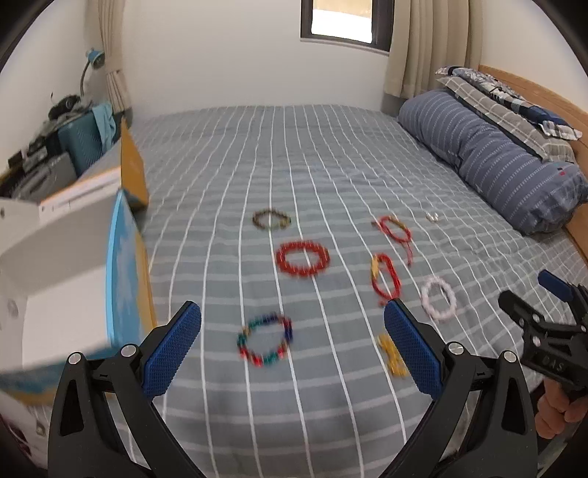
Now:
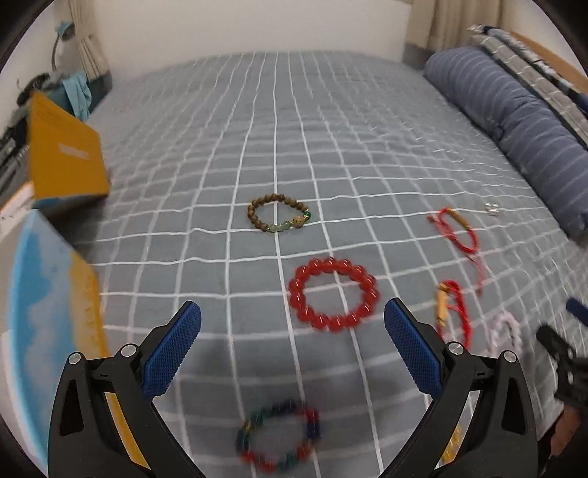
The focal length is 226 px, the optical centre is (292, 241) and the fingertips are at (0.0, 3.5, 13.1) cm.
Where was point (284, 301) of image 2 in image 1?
[273, 261]
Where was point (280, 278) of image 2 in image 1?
[271, 250]
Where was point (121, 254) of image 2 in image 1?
[165, 240]
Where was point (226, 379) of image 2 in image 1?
[235, 299]
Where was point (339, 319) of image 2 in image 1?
[305, 270]
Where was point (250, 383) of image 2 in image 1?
[249, 304]
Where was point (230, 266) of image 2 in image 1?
[241, 245]
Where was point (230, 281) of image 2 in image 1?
[241, 253]
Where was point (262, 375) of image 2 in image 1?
[257, 298]
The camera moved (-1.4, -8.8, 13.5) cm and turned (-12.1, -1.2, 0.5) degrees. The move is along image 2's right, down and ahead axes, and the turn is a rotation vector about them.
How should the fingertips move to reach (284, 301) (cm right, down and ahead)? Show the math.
Match in image 1: (273, 261)
Lens distortion: small
With the camera's turn undone = (273, 261) rotated by (12.1, 1.2, -0.5) degrees = (278, 213)
Shift in y = 213 − 301 = -88 px
Pixels from centre = 213 − 241 = -28 px
Depth = (focal length × move down − pixels from centre × move ahead) ÷ shift = (226 × (-8.8) − (-28) × 13.5) ÷ (-88) = (-1988.8 − (-378)) ÷ (-88) = -1610.8 ÷ (-88) = 18.3 cm
Right of the camera = (x − centre x) × depth ÷ focal length = (284 − 292) × 18.3 ÷ 226 = -0.6 cm
Down from the camera = (y − centre y) × depth ÷ focal length = (301 − 241) × 18.3 ÷ 226 = 4.9 cm
From the fingertips = (right, down, depth) − fingertips = (-0.6, 4.9, 18.3) − (0.0, 3.5, 13.1) = (-0.6, 1.4, 5.2) cm
Would the fingertips close on that exact spot? no
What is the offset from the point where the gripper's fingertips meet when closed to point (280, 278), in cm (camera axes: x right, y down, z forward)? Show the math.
Match in image 1: (271, 250)
Lens distortion: small
With the camera's turn undone = (271, 250) rotated by (12.1, 1.2, -0.5) degrees = (275, 202)
Shift in y = 202 − 278 = -76 px
Pixels from centre = 202 − 241 = -39 px
Depth = (focal length × move down − pixels from centre × move ahead) ÷ shift = (226 × (-8.8) − (-39) × 13.5) ÷ (-76) = (-1988.8 − (-526.5)) ÷ (-76) = -1462.3 ÷ (-76) = 19.2 cm
Right of the camera = (x − centre x) × depth ÷ focal length = (280 − 292) × 19.2 ÷ 226 = -1.0 cm
Down from the camera = (y − centre y) × depth ÷ focal length = (278 − 241) × 19.2 ÷ 226 = 3.1 cm
From the fingertips = (right, down, depth) − fingertips = (-1.0, 3.1, 19.2) − (0.0, 3.5, 13.1) = (-1.0, -0.4, 6.1) cm
Would the fingertips close on that exact spot? no
